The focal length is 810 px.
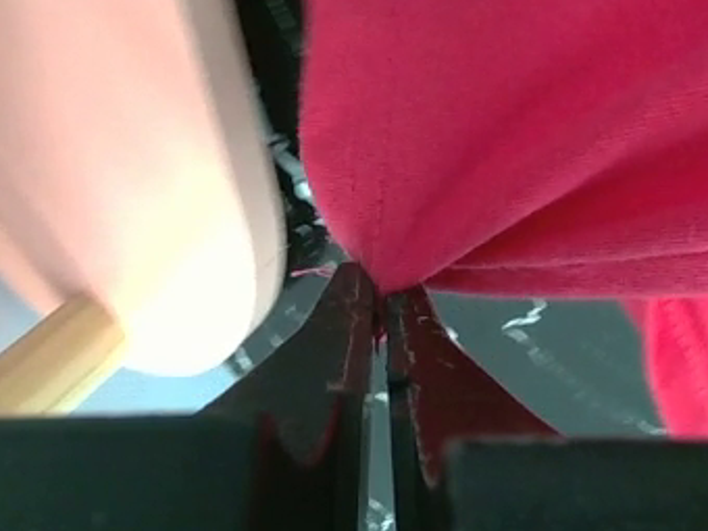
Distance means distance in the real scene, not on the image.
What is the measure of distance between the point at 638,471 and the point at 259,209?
0.603 feet

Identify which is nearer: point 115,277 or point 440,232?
point 440,232

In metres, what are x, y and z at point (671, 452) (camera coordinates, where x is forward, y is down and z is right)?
(0.034, 0.008, 0.013)

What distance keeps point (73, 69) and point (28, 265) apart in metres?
0.111

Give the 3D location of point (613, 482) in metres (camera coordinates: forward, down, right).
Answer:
(0.039, 0.010, 0.012)

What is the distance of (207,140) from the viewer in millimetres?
199

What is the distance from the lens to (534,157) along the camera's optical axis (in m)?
0.129

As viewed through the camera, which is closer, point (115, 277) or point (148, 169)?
point (148, 169)

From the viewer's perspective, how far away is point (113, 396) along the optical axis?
1.103ft

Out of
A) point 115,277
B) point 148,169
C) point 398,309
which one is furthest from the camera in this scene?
point 115,277

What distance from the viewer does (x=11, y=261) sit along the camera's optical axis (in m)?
0.307

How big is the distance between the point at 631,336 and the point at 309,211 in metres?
0.097

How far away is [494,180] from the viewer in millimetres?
132

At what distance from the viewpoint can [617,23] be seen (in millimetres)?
120

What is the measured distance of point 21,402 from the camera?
0.867ft

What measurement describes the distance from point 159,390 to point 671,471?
32.9 centimetres

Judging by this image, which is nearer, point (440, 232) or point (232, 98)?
point (440, 232)

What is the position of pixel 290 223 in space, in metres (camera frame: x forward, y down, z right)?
(0.248, -0.013, -0.019)

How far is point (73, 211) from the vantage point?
0.847 feet

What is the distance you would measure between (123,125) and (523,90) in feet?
0.405

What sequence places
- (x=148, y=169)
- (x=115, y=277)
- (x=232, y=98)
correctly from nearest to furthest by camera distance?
1. (x=232, y=98)
2. (x=148, y=169)
3. (x=115, y=277)

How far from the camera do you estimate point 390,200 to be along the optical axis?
0.134 meters
